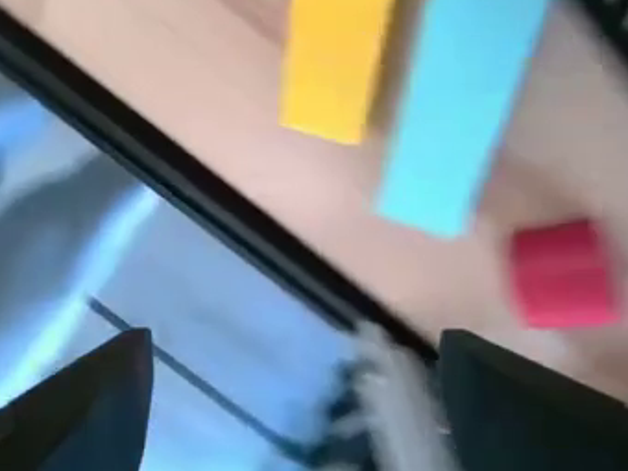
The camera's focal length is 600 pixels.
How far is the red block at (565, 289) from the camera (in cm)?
20.4
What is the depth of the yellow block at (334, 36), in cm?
18.2
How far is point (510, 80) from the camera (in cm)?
16.5
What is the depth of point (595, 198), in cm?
19.1
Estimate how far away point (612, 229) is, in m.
0.20
